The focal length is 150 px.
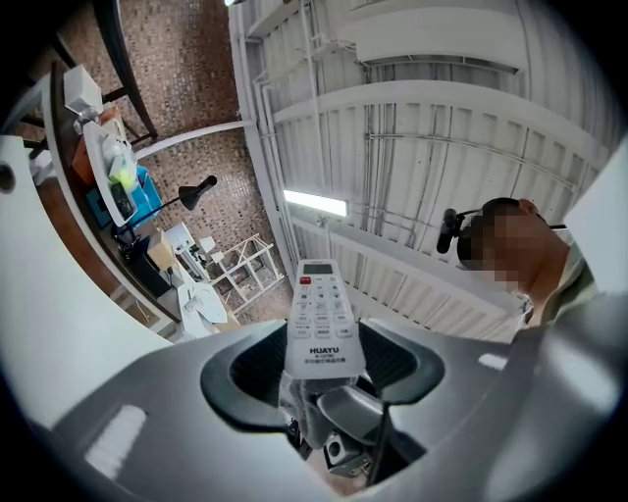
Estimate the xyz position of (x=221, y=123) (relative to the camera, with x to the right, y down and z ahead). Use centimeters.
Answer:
(-153.4, -199.6, 170.1)

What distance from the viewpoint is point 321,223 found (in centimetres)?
207.5

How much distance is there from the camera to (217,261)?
2.040 meters

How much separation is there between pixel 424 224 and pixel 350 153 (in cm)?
129.9

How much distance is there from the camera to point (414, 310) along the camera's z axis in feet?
7.470

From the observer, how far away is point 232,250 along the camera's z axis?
264.3 cm

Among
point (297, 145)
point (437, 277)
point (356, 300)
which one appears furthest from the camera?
point (356, 300)

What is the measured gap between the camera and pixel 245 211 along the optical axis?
2669mm

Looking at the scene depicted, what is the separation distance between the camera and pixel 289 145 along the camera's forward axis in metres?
2.345

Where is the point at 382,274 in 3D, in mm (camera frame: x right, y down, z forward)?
(1140, 470, 2456)

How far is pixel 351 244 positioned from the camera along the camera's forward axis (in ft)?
7.226

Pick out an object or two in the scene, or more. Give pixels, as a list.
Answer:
- remote (323, 319)

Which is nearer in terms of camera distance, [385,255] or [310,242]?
[385,255]

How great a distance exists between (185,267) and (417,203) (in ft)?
11.082

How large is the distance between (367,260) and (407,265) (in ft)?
2.867

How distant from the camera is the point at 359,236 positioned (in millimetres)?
2170

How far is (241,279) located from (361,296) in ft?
8.779
